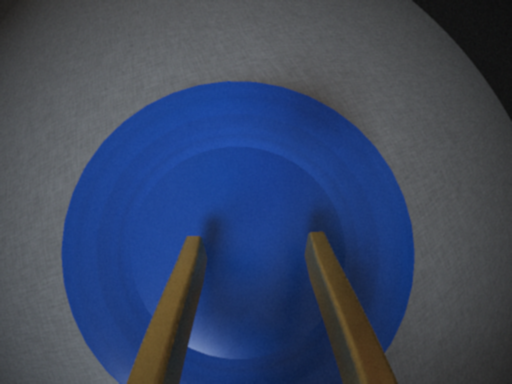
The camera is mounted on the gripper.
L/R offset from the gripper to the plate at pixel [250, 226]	0.3 cm left
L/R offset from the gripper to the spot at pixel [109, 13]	22.3 cm left
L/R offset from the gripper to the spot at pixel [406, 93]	18.3 cm right
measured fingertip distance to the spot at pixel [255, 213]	3.4 cm
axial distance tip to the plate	2.6 cm
